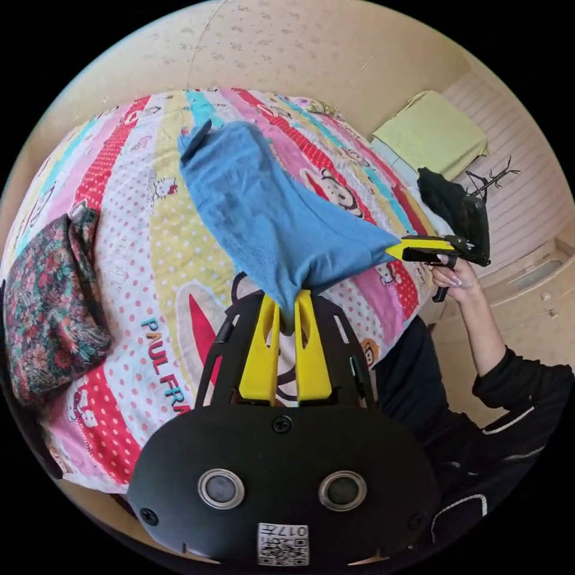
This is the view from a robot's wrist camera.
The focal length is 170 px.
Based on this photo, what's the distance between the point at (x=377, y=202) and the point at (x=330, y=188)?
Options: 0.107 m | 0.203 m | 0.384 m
0.203 m
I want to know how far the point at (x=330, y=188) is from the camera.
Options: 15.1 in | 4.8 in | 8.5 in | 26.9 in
15.1 in
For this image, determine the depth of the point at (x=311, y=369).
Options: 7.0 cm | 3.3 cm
7.0 cm
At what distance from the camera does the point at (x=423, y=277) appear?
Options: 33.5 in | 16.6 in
16.6 in
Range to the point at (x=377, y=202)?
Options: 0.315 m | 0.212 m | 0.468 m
0.468 m
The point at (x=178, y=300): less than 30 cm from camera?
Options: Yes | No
Yes
